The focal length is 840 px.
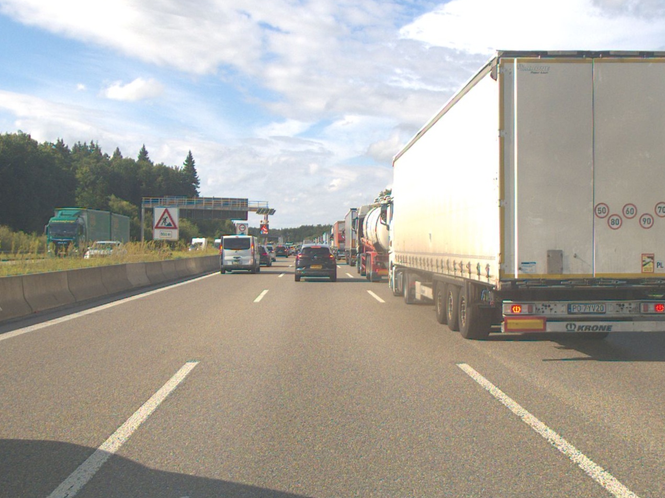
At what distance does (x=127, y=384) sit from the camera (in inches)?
368

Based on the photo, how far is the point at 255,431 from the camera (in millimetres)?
7024

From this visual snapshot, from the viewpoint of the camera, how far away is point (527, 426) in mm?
7266

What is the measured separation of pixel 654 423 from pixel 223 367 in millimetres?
5346

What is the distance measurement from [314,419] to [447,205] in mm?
8749

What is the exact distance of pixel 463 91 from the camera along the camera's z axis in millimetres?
13872

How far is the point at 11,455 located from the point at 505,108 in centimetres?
751

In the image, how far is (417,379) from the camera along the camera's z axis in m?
9.76

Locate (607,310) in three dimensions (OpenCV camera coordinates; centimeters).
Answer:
(375, 80, 1153)

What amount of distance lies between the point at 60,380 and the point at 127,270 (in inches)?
800

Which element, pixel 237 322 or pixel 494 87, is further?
pixel 237 322

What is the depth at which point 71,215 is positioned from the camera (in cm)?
6824

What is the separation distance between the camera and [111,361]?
1110 centimetres

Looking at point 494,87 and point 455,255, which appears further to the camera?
point 455,255

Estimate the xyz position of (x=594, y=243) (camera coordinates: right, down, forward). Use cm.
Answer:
(348, -7, 1123)

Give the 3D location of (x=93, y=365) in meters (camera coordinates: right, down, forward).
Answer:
(-3.03, 1.41, 10.72)

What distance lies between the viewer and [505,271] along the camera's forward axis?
11199 mm

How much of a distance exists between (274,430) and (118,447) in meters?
1.33

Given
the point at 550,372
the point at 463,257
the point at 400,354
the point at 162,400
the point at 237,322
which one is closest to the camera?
the point at 162,400

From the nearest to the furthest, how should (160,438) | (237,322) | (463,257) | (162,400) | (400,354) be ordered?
(160,438) → (162,400) → (400,354) → (463,257) → (237,322)

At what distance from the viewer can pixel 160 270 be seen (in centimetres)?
3578

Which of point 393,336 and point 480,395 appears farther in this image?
point 393,336

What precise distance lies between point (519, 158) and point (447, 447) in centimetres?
560
